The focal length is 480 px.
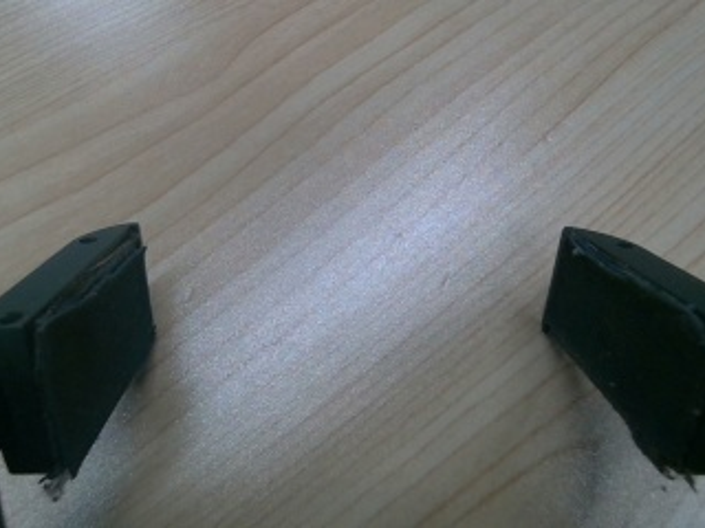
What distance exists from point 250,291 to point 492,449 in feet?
0.195

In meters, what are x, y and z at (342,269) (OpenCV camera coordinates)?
(-0.003, 0.001, 0.109)

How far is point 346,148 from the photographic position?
122mm

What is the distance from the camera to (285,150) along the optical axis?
0.393 feet

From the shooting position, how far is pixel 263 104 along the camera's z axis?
12.5 centimetres

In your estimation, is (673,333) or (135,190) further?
(135,190)

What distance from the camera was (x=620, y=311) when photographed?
0.079 meters

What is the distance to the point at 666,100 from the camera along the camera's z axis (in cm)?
13.8

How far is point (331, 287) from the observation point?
0.350 feet

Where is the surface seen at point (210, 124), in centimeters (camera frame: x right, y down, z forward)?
(-3.7, -3.6, 12.1)

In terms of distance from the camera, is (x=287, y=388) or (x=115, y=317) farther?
(x=287, y=388)

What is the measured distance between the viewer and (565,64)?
140 mm

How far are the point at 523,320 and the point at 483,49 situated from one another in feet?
0.265

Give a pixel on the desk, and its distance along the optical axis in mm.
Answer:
(346, 166), 120 mm

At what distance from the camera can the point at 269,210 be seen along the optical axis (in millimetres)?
113

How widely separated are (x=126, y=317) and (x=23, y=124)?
7.4 centimetres

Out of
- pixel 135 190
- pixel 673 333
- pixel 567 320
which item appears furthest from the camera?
pixel 135 190

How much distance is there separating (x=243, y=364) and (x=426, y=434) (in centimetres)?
4.0
